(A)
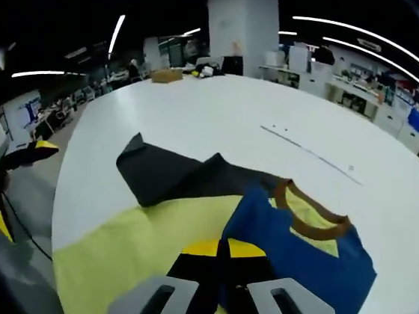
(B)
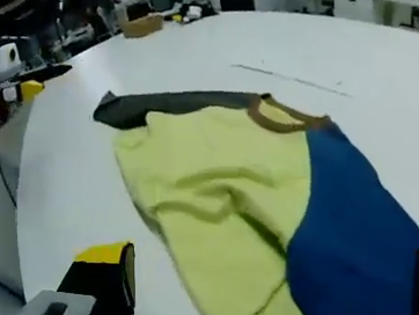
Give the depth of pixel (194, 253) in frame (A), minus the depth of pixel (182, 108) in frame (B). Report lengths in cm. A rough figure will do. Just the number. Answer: -34
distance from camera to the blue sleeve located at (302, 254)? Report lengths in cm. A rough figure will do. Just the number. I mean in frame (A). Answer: 14
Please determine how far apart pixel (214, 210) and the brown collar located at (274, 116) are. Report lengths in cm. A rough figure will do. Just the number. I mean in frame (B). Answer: 17
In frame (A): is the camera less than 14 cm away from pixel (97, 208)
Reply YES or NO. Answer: NO
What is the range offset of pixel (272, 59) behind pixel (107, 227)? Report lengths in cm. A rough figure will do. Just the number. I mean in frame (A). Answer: 185
